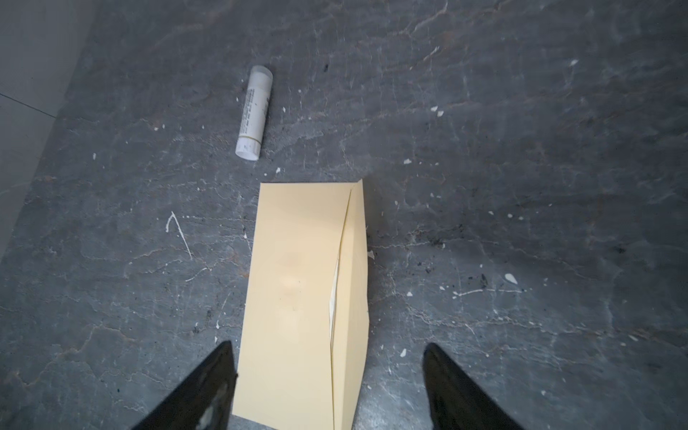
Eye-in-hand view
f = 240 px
How far across, left or right, is the white glue stick located at (x=254, y=113) from the jaws (centimeters)? Format: JSON Use signs: + is right. -> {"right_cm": -7.8}
Give the along-axis distance from the fingertip plane to the white glue stick located at (x=254, y=113). I need it in centimeters. Format: JSON -> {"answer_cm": 22.3}
wrist cam: the white glue stick located at (x=254, y=113) above or below the jaws' center line, how far
I need it in centimeters. Format: JSON Count up as positive. -> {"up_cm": 6.2}
